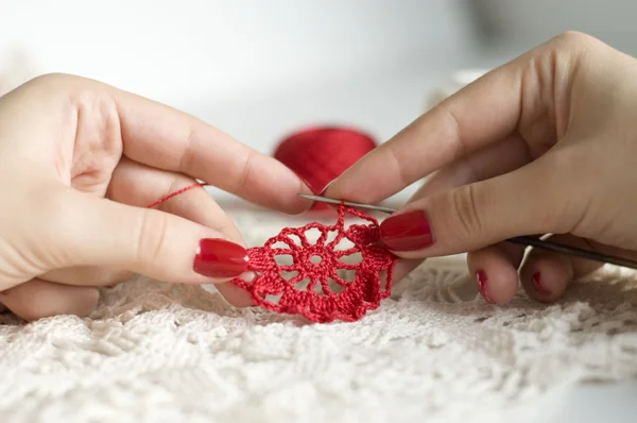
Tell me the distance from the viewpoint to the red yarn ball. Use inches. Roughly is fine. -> around 19 inches
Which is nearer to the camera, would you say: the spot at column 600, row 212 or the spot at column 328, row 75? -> the spot at column 600, row 212
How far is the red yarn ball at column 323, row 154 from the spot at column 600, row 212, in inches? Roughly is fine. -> around 7 inches
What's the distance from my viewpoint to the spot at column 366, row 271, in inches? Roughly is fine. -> around 14 inches
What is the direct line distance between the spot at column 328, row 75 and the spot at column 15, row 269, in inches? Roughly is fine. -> around 15 inches
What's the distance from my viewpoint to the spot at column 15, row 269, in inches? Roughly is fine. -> around 13 inches
